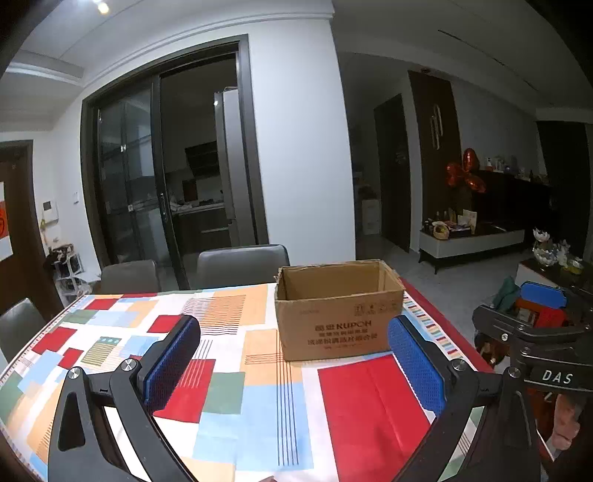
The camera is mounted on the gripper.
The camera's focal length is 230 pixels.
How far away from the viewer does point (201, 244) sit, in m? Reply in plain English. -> I'd say 3.50 m.
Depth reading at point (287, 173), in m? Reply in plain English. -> Roughly 1.40 m.
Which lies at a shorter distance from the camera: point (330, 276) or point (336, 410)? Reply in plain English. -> Point (336, 410) is nearer.
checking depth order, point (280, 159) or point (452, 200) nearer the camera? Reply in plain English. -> Point (280, 159), it seems.
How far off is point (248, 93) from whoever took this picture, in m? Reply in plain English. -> Somewhere near 1.21 m.
